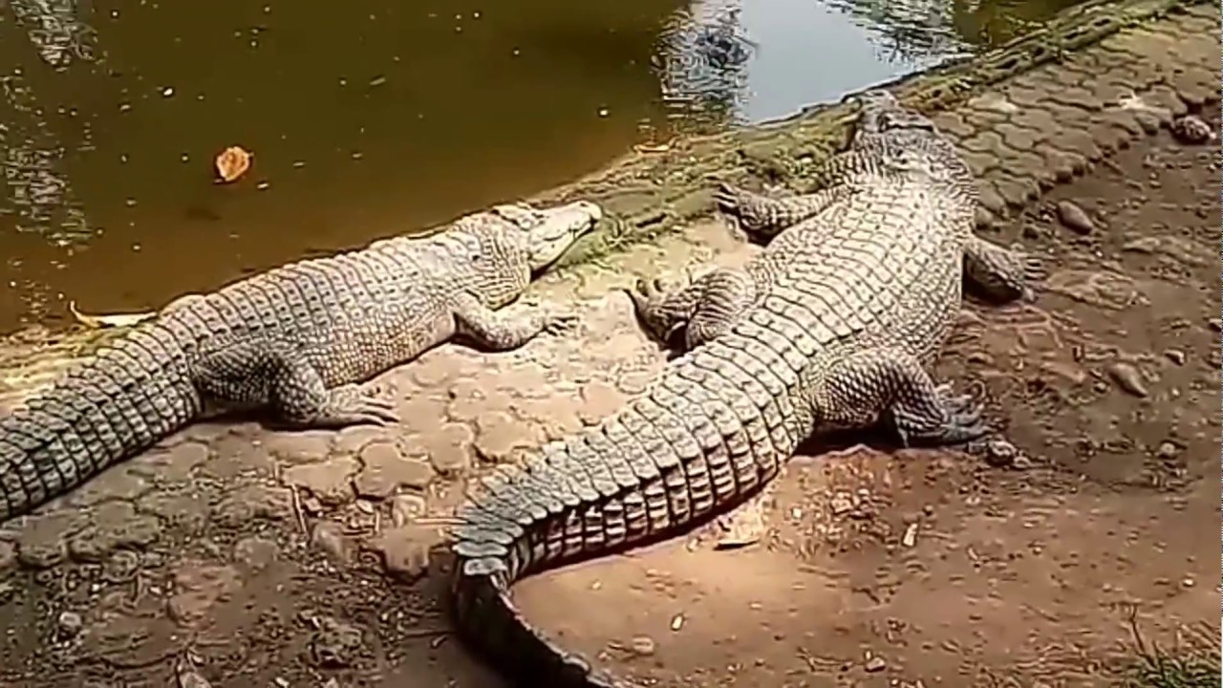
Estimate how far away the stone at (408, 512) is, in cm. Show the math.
Opposite edges: (390, 510), (426, 510)
True size ≈ 8.5 cm
Apparent size = 426 - 390 = 36 px
Focal length ≈ 1450 px
Depth = focal length · true size / apparent size = 1450 · 8.5 / 36 = 342.4 cm
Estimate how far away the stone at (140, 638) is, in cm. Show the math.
Opposite edges: (82, 641), (186, 639)
True size ≈ 21.5 cm
Apparent size = √((186 - 82)² + (641 - 639)²) = 104 px
Depth = focal length · true size / apparent size = 1450 · 21.5 / 104 = 299.8 cm
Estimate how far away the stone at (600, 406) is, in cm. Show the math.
Opposite edges: (579, 399), (629, 399)
True size ≈ 13.0 cm
Apparent size = 629 - 579 = 50 px
Depth = focal length · true size / apparent size = 1450 · 13.0 / 50 = 377.0 cm
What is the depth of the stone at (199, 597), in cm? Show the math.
Opposite edges: (172, 583), (242, 583)
True size ≈ 14.9 cm
Apparent size = 242 - 172 = 70 px
Depth = focal length · true size / apparent size = 1450 · 14.9 / 70 = 308.6 cm
